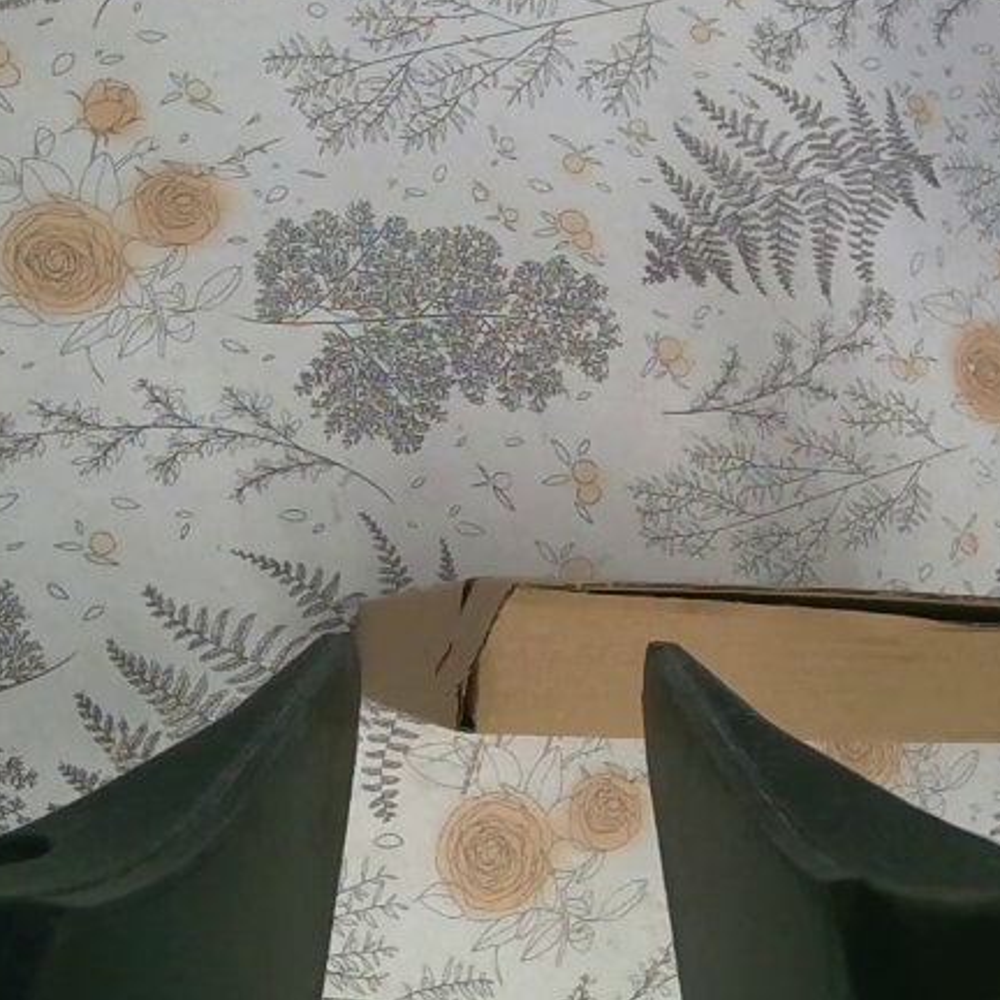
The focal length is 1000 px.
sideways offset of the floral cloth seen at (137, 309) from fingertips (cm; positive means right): -12.2
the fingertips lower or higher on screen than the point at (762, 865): higher
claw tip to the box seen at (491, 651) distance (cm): 4.9
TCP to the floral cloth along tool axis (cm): 18.0
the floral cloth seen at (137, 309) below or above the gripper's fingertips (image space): above
